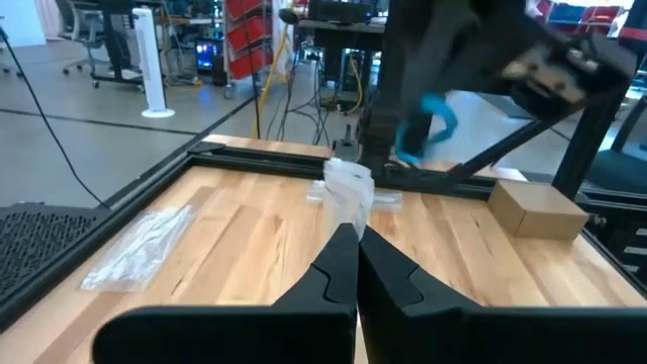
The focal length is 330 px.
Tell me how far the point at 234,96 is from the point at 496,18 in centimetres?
428.1

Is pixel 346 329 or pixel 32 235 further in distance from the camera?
pixel 32 235

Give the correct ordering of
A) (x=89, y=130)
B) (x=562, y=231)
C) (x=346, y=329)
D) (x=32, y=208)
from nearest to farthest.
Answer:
(x=346, y=329) → (x=562, y=231) → (x=32, y=208) → (x=89, y=130)

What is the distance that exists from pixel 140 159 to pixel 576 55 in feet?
8.840

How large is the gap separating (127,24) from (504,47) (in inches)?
181.36

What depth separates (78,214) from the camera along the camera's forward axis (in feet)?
2.417

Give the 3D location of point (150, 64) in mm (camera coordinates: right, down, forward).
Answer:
(-1677, -1151, 3093)

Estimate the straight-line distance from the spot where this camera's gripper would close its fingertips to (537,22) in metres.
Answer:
0.161

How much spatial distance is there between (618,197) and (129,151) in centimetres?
282.8

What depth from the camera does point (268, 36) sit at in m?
3.578

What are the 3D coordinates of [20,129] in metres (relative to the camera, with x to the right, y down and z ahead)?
(-2.539, -0.459, 2.693)

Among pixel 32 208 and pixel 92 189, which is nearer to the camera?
pixel 32 208

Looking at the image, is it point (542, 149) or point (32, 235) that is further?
point (542, 149)

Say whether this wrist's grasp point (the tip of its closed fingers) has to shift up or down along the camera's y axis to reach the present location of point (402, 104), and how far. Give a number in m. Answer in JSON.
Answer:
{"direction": "up", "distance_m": 0.061}

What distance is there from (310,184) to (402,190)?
182 millimetres

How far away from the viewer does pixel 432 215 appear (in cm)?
57.2

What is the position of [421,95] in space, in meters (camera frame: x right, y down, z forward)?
(0.049, -0.047, 0.170)

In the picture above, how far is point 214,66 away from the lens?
4260 mm

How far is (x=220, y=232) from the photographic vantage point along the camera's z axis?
48.3 centimetres

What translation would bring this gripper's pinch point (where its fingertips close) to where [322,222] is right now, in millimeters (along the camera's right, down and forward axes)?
(-15, 41, 415)

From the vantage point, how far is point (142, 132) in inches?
112.42

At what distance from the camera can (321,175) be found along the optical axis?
25.65 inches

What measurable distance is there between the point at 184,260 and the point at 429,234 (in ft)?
1.190

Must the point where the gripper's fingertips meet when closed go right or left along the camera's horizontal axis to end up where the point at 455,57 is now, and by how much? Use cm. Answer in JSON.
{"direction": "right", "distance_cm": 5.8}

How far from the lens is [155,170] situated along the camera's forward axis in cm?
227.1

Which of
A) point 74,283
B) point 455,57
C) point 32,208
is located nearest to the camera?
point 455,57

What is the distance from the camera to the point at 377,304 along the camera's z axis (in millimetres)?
75
